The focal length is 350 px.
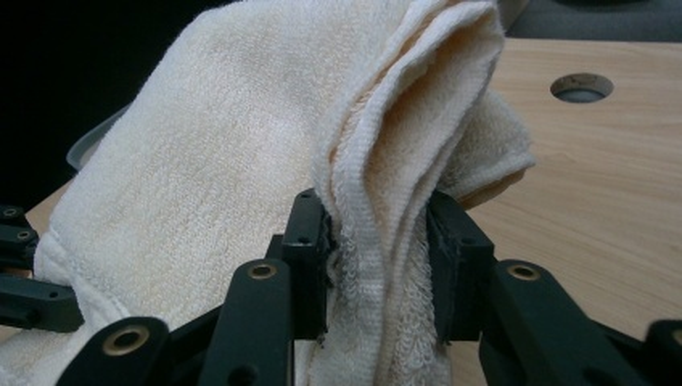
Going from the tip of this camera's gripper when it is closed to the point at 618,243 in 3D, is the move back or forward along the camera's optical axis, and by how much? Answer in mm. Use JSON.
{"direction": "forward", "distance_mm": 109}

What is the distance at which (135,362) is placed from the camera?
0.050m

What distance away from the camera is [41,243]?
5.88 inches

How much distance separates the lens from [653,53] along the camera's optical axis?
32.9cm

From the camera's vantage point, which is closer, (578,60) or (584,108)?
(584,108)

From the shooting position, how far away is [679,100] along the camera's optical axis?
0.929ft

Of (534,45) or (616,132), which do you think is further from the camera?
(534,45)

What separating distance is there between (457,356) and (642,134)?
23.1cm

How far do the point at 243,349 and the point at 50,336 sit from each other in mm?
154

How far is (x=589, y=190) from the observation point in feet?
0.828

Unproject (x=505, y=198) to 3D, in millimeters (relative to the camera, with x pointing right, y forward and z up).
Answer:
(128, 269, -5)

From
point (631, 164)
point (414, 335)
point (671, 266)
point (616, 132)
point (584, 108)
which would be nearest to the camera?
point (414, 335)

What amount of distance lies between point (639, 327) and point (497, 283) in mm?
190

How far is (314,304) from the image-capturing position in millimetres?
73

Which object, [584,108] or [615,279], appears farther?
[584,108]

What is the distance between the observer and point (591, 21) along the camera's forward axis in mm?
1369

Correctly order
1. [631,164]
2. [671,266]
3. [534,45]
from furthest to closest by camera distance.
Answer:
[534,45] > [631,164] > [671,266]

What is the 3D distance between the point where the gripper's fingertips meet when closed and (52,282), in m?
0.147

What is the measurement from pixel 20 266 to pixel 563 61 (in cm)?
46.5

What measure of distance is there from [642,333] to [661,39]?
148.6 cm

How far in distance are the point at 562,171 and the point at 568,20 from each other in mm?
1549

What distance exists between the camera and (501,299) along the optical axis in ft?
0.211

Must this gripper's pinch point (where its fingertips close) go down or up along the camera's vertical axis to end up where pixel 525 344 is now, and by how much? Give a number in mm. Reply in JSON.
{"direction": "down", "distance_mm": 17}

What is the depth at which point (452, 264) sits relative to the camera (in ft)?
0.234

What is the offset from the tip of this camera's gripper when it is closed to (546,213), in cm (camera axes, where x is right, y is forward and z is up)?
(14.0, 13.9, -0.8)

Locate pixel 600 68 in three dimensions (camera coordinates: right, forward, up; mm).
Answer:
(253, 336, 121)

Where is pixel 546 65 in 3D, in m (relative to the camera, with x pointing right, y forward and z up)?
(0.215, 0.363, 0.134)
